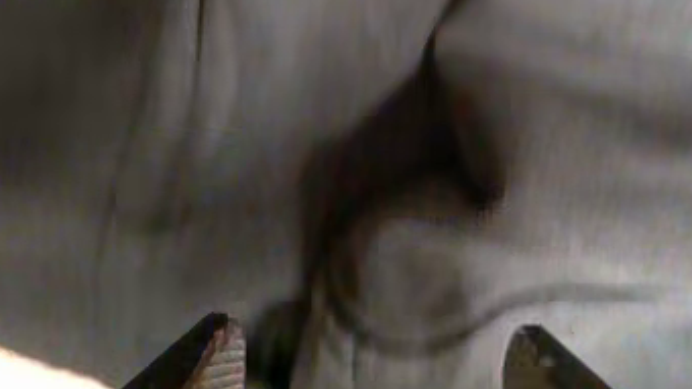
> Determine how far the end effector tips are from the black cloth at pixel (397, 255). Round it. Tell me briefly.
The distance separating the black cloth at pixel (397, 255) from the fingertips is 4 cm.
